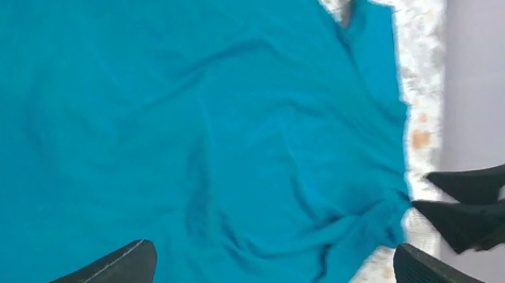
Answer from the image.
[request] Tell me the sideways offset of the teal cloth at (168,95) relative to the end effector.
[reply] left by 95 mm
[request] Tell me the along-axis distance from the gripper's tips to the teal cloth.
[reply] 229 mm
